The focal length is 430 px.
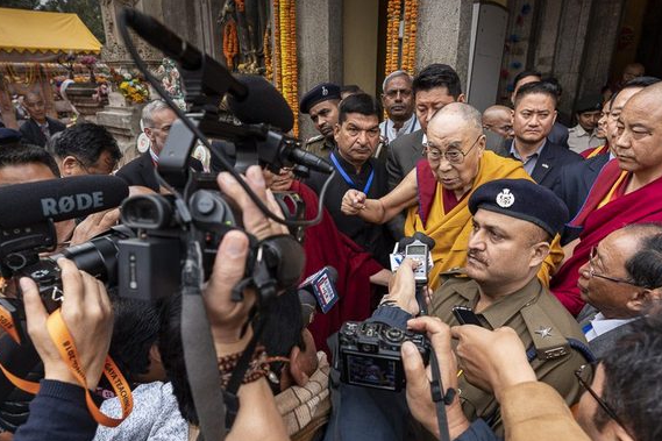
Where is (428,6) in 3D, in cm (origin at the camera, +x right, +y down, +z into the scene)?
(97, -209, 434)

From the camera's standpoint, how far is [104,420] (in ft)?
2.70

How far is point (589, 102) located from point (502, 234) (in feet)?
14.7

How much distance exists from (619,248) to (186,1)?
28.2 ft

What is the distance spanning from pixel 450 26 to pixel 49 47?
18.5 metres

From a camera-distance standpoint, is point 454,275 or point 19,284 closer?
point 19,284

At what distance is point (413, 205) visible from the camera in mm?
2870

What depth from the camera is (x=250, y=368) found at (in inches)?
33.6

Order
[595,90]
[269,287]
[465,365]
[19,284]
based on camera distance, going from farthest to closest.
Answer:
[595,90]
[465,365]
[19,284]
[269,287]

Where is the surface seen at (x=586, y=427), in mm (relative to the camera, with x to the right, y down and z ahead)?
(530, 428, 830)

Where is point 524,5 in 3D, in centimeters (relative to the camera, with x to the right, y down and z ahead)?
(291, -321, 654)

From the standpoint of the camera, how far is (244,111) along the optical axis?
1020 mm

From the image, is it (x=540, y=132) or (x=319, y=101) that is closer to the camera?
(x=540, y=132)

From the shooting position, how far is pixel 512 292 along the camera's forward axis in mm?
1631

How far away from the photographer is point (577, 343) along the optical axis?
48.1 inches

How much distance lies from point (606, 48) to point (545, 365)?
272 inches

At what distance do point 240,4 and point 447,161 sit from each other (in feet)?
20.0

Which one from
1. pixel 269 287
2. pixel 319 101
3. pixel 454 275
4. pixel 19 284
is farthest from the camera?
pixel 319 101

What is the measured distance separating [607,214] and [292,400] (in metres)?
2.09

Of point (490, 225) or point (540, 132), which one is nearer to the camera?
point (490, 225)

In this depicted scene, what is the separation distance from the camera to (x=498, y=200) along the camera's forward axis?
5.54 ft

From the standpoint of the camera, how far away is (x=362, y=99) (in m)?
2.98

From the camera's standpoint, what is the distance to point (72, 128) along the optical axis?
10.7 ft
